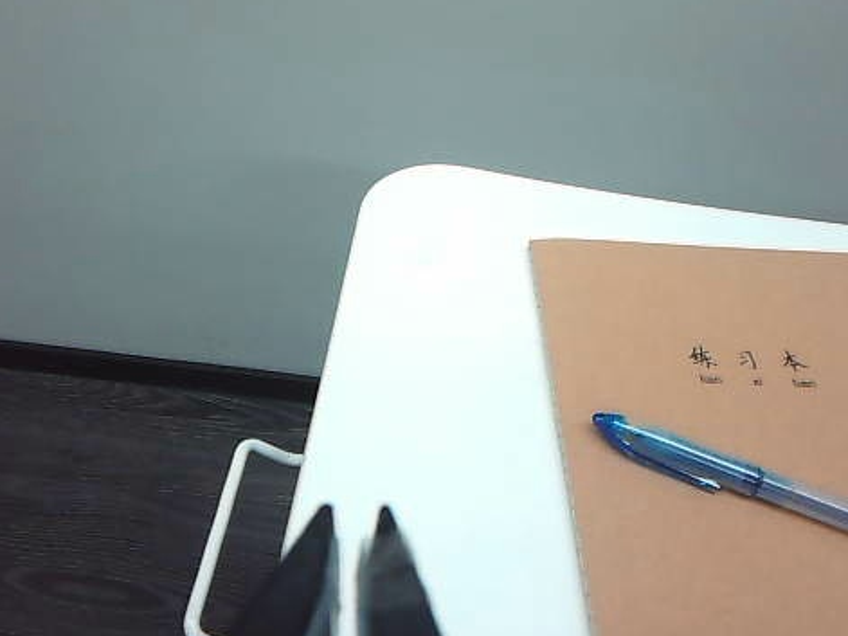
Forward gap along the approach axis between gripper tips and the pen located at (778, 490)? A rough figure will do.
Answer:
0.16 meters ahead.
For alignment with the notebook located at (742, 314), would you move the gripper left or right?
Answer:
Right for the notebook located at (742, 314).
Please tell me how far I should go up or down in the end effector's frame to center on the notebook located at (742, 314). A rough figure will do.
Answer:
Go 0.16 meters down.
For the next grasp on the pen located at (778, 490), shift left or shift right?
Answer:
Right for the pen located at (778, 490).
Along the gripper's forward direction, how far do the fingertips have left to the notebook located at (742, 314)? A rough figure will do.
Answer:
0.26 meters forward.
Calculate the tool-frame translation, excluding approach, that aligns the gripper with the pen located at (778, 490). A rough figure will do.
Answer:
It's 0.14 meters right and 0.17 meters down in the gripper's frame.
